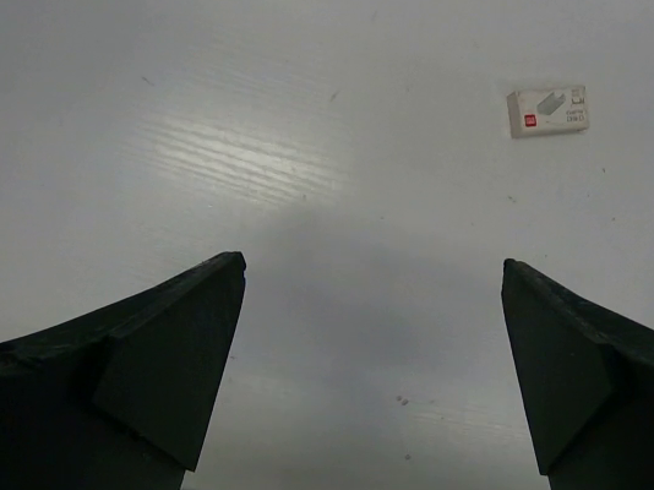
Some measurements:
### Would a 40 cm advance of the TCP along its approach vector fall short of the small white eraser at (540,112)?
nope

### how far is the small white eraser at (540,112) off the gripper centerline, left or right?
10.9 cm right

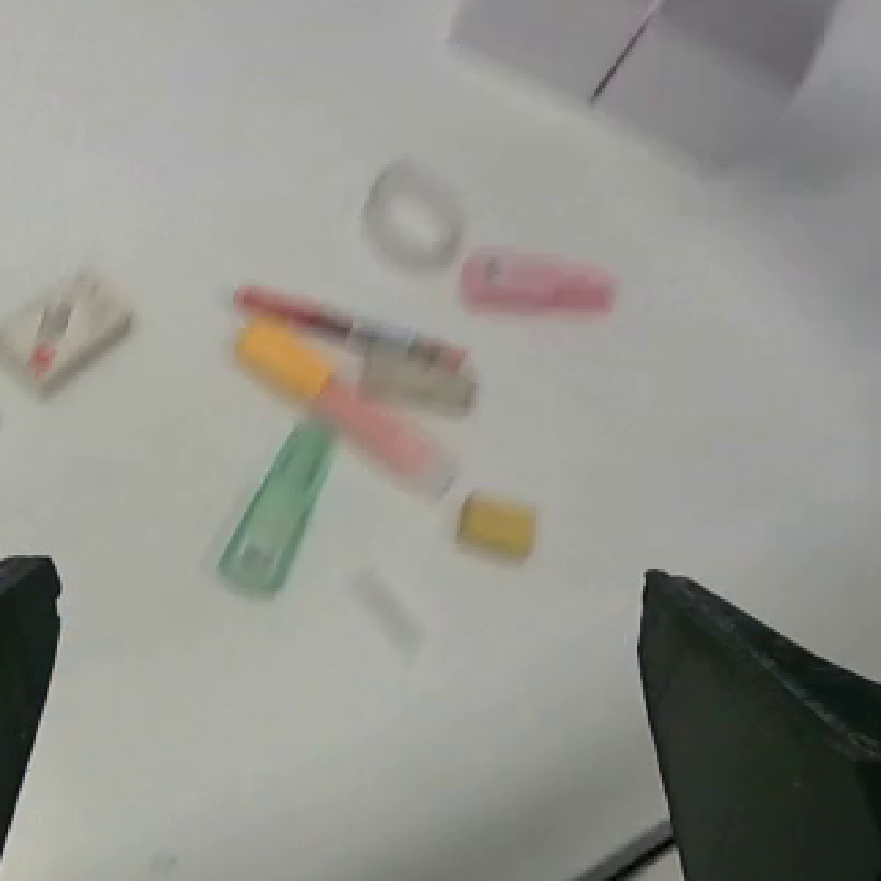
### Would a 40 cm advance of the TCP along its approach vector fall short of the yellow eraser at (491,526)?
nope

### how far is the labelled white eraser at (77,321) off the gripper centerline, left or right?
13.0 cm left

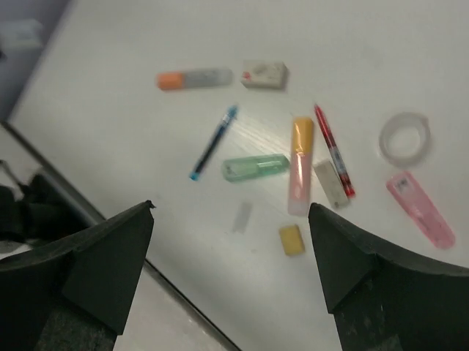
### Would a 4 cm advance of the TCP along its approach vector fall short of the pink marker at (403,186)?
yep

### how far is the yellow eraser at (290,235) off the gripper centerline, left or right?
6.3 cm right

